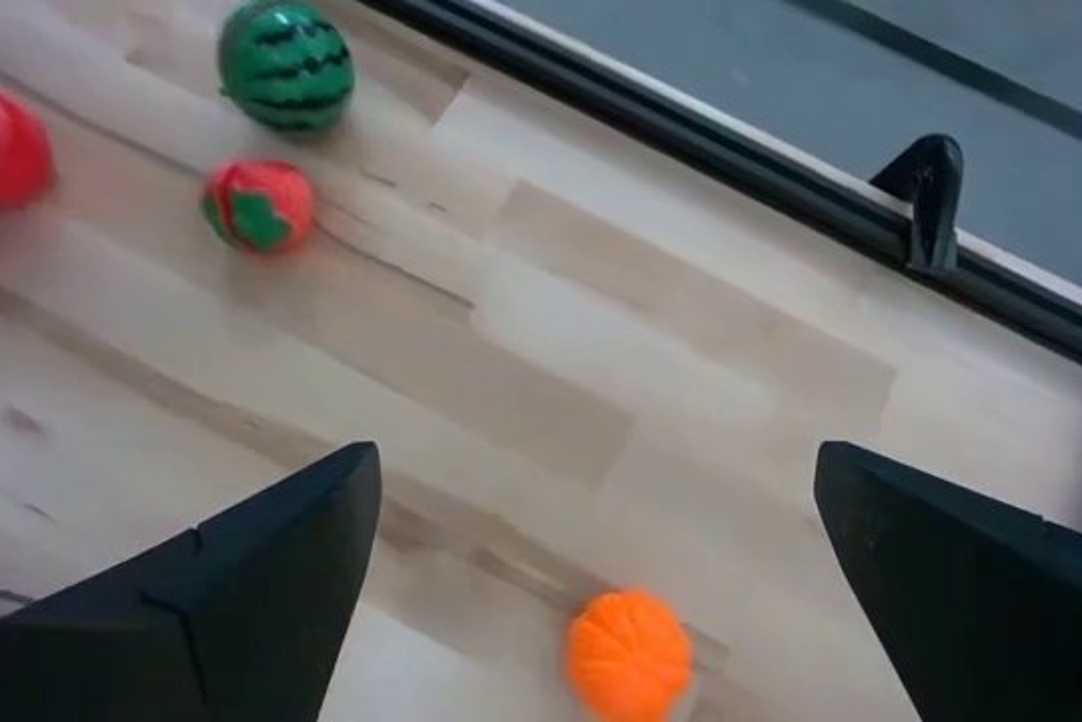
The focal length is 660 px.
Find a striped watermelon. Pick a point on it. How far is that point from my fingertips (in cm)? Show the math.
Where the fingertips would meet: pixel (621, 470), depth ≈ 10.9 cm
Striped watermelon: pixel (285, 63), depth ≈ 29.8 cm
Ahead = object depth - fingertip depth = 29.8 - 10.9 = 18.9 cm
Right of the fingertips ≈ -13.6 cm
Down from the fingertips ≈ -15.4 cm
Straight-line distance = sqrt(ahead^2 + right^2 + down^2) = sqrt(18.9^2 + (-13.6)^2 + (-15.4)^2) = 27.9 cm
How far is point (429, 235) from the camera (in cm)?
33.6
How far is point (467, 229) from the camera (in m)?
0.339
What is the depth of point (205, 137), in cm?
34.0
